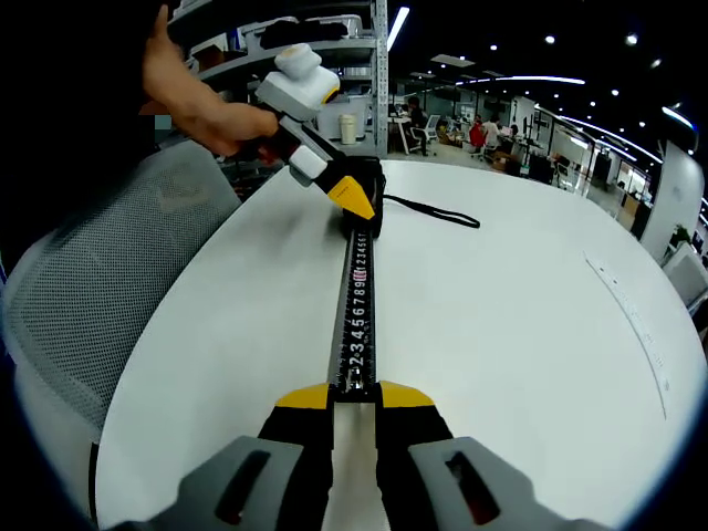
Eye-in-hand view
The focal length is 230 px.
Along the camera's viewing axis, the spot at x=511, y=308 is 183 millimeters out.
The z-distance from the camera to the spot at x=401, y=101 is 4040 millimeters.
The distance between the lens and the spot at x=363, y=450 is 104 millimeters.
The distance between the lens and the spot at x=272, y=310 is 187 millimeters.
